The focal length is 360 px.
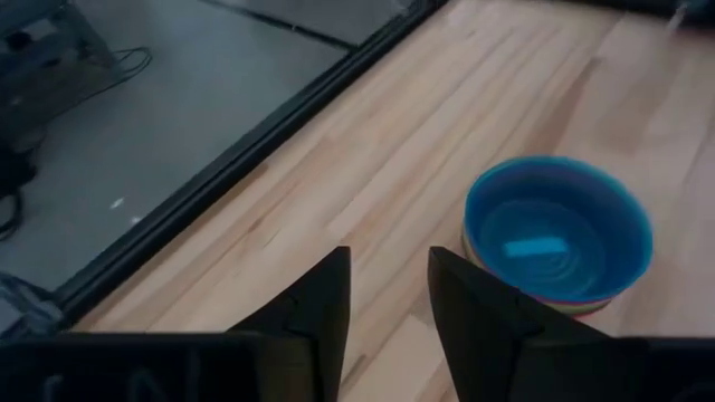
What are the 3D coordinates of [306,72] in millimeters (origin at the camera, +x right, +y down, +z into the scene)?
(-324, -805, 2189)

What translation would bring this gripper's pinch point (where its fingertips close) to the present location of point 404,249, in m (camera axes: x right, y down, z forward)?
(0.033, 0.024, 0.239)

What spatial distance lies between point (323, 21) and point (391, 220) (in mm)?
2468

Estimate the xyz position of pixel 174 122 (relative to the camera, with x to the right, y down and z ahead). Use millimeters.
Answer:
(-1076, -479, 2089)

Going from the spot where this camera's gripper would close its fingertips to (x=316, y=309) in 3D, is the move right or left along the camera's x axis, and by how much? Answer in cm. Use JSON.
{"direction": "left", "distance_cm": 1.8}

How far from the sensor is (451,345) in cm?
8.7

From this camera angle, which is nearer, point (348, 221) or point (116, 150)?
point (348, 221)

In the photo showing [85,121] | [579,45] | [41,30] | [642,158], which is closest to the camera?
[642,158]

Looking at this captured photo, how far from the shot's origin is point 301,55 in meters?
2.304

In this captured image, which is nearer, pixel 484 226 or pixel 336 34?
pixel 484 226

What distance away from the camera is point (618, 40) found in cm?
48.8

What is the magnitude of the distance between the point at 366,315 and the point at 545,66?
15.93 inches

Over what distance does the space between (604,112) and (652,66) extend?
0.364 ft

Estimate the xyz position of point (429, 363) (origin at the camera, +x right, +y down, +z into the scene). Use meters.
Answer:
(0.055, 0.126, 0.287)

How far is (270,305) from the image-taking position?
6.9 centimetres

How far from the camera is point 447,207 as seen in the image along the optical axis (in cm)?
37.0

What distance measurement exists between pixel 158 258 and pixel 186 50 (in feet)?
8.767

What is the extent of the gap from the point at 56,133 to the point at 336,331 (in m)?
2.847

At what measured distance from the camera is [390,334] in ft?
0.997

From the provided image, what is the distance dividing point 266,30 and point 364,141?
250.1cm

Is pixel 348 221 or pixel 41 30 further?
pixel 41 30

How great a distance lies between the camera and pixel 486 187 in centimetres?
28.4

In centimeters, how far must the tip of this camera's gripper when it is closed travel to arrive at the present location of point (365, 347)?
21.6

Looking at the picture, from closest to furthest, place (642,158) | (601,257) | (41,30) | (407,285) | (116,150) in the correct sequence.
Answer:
1. (601,257)
2. (407,285)
3. (642,158)
4. (116,150)
5. (41,30)

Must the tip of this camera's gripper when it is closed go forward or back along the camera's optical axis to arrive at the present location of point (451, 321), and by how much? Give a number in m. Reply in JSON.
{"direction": "back", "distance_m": 0.023}

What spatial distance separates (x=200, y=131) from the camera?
2.006 metres

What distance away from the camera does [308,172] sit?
42.5 centimetres
